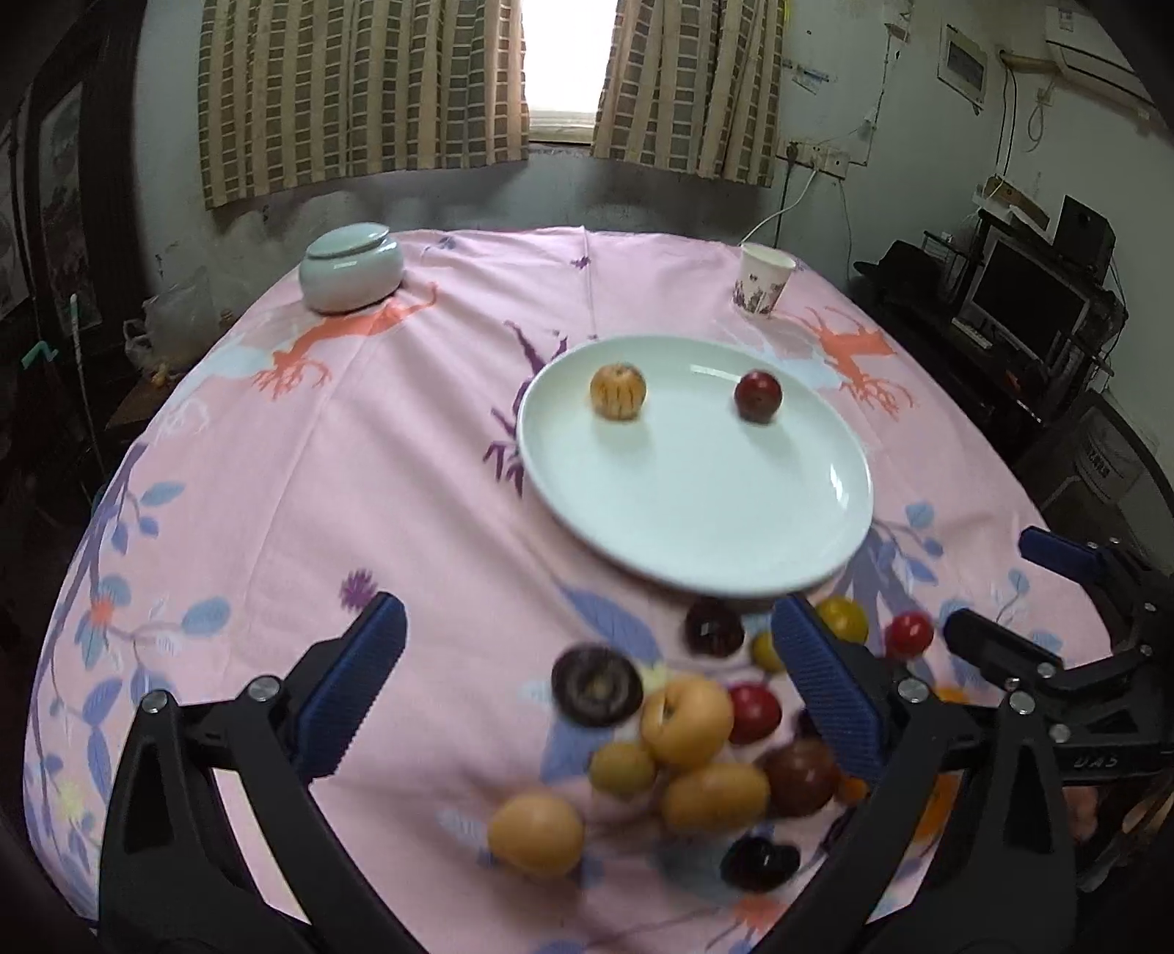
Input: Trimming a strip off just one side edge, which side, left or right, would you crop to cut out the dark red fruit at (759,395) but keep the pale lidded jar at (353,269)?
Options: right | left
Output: right
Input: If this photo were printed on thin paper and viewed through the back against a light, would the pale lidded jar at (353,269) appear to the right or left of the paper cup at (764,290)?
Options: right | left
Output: right
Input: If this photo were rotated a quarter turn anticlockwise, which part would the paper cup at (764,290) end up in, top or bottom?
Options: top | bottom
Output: top
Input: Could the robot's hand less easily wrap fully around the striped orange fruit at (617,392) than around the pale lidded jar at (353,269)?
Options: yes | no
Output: no
